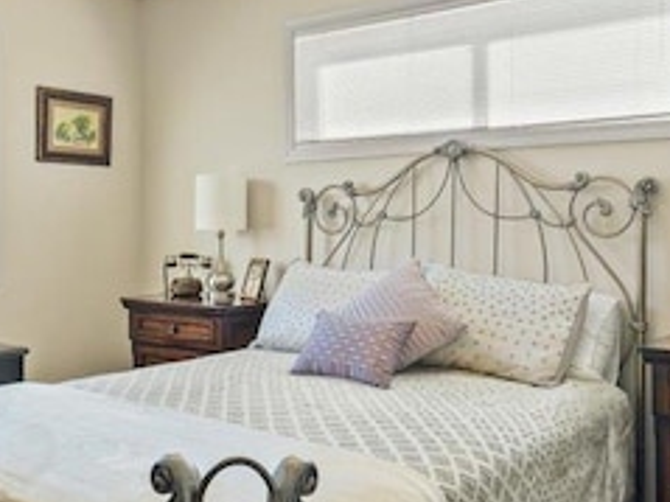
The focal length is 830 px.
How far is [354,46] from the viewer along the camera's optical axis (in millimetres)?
4069

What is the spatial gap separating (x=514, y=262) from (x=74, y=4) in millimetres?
2941

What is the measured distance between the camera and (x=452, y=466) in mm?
1984

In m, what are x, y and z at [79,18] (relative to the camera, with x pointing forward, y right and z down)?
(4.72, -1.49, -1.36)

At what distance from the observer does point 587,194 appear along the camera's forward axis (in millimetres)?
3357

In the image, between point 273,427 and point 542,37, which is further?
point 542,37

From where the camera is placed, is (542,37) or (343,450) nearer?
(343,450)

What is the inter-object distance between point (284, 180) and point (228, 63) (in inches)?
31.2

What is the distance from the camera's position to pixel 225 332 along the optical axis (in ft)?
13.0

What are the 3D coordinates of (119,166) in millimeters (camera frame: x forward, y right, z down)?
(4929, -1310, -512)

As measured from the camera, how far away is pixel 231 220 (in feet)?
14.1

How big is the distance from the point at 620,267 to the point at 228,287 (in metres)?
1.98

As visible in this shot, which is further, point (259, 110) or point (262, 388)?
point (259, 110)

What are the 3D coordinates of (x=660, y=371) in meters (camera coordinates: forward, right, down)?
(2.69, 1.04, 0.38)

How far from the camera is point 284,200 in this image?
170 inches

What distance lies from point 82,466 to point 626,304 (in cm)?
223

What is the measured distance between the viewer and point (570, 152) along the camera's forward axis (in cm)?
339

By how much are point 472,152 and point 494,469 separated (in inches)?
74.0

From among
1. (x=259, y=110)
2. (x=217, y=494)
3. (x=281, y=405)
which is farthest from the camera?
(x=259, y=110)

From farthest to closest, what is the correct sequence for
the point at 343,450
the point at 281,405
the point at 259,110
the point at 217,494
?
the point at 259,110, the point at 281,405, the point at 343,450, the point at 217,494

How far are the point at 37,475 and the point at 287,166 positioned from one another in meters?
2.75

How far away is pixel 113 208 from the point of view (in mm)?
4921

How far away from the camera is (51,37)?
4.58 m
